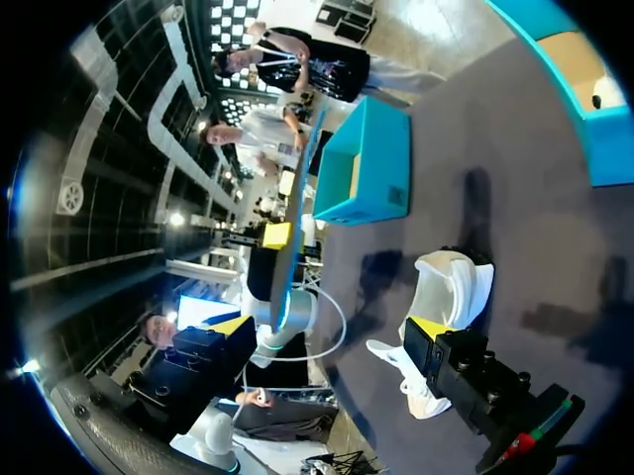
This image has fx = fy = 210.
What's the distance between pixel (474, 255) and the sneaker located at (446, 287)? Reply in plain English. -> The actual distance between pixel (474, 255) and the sneaker located at (446, 287) is close to 8.3 centimetres.
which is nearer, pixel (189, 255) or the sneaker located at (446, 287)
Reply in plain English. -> Of pixel (189, 255) and the sneaker located at (446, 287), the one in front from the camera's view is the sneaker located at (446, 287).
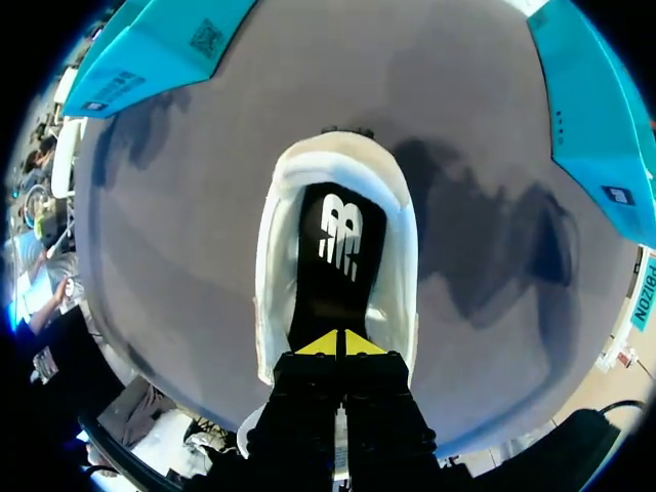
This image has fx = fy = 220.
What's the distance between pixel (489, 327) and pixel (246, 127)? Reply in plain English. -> The actual distance between pixel (489, 327) and pixel (246, 127) is close to 34.0 centimetres.
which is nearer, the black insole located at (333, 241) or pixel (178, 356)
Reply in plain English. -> Of the black insole located at (333, 241) and pixel (178, 356), the one in front from the camera's view is the black insole located at (333, 241).
